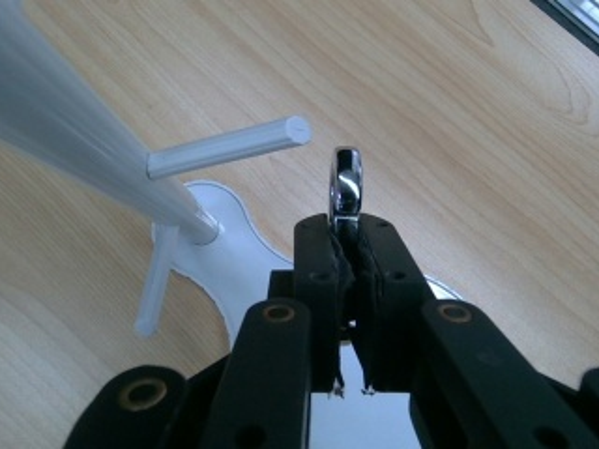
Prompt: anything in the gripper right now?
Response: Yes, it's holding a small shiny silver metal piece with a rounded end between its jaws.

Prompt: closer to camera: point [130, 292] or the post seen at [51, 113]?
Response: The post seen at [51, 113]

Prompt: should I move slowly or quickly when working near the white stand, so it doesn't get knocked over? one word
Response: Slowly

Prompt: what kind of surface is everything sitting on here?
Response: Light wood-grain tabletop

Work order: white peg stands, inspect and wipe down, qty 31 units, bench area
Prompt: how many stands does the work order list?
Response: The work order lists 31 units.

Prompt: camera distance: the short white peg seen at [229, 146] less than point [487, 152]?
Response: Yes

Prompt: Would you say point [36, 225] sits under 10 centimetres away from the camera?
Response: No

